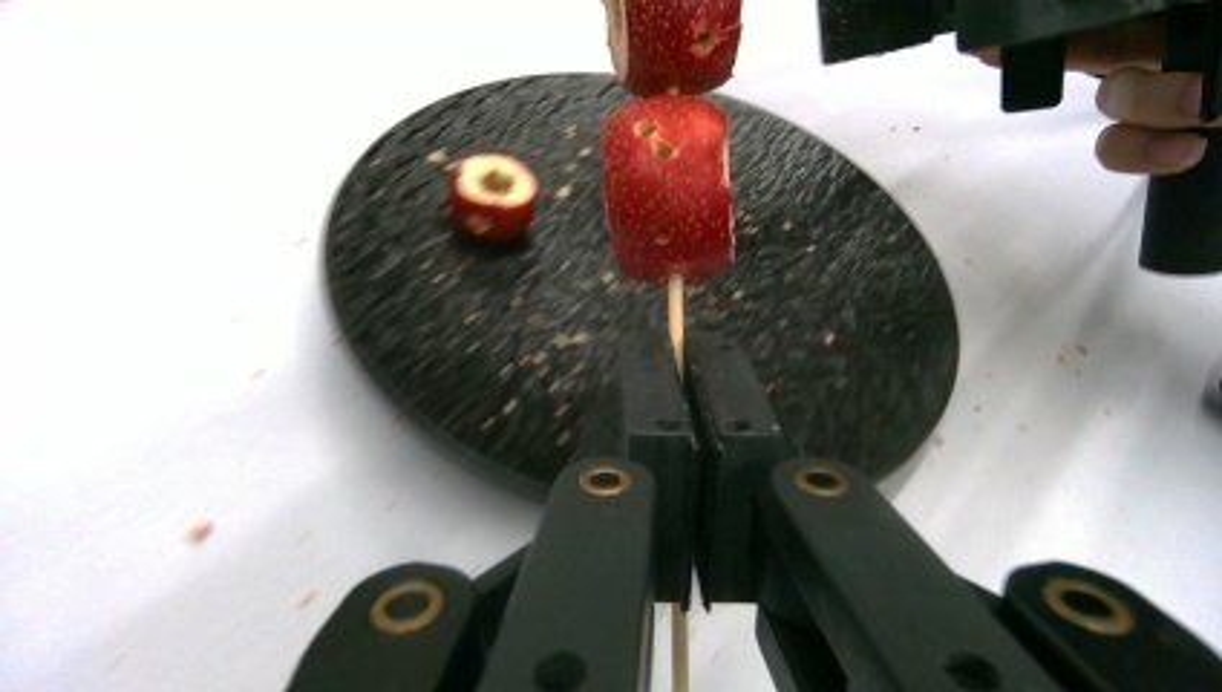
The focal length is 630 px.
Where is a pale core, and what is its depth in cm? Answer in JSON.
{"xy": [494, 197], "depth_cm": 20.3}
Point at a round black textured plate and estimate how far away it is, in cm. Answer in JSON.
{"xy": [805, 333], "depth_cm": 20.9}
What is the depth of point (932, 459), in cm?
19.7
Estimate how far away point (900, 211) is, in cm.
24.1
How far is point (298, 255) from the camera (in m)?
0.212
